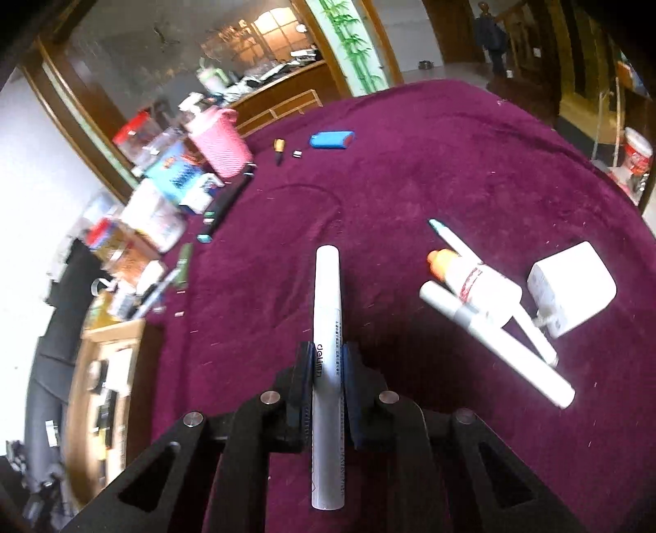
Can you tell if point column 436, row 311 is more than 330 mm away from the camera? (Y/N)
N

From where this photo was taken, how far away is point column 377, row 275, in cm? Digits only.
19.2

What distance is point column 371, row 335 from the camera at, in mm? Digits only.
167

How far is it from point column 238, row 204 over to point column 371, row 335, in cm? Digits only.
29.7

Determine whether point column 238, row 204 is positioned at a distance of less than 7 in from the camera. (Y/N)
N

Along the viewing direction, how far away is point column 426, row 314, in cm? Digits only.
15.9

